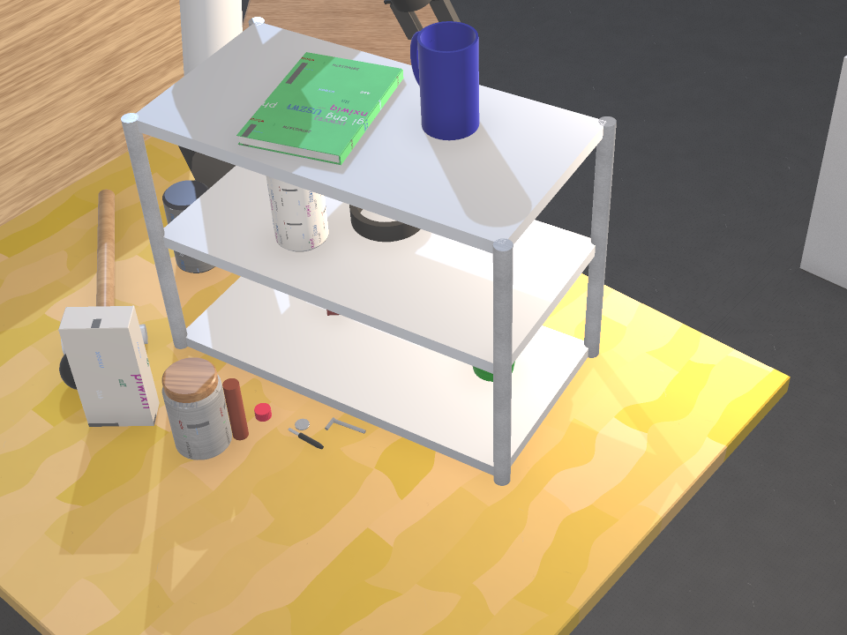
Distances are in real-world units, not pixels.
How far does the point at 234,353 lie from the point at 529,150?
1.691ft

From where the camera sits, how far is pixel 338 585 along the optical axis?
1429 millimetres

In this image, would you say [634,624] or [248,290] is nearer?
[248,290]

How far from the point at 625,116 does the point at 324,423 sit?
1865 mm

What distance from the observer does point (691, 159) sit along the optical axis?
3099mm

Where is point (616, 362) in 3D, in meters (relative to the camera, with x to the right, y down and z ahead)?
(0.251, 0.058, 1.670)

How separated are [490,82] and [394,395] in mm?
1918

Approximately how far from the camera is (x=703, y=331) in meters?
2.66

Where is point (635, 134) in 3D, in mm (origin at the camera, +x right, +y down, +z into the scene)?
(526, -454, 3183)

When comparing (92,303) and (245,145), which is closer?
(245,145)

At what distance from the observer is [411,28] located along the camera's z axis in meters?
1.87

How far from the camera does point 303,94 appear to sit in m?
1.48

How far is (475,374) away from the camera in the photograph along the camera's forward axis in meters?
1.64

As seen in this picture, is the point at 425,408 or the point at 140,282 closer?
the point at 425,408

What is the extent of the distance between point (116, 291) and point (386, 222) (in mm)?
471

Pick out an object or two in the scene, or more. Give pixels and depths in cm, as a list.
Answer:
- cap [263,412]: 161.1 cm
- jar [196,408]: 150.5 cm

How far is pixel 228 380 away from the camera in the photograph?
5.071 feet

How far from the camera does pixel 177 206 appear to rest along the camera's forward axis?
175.3cm
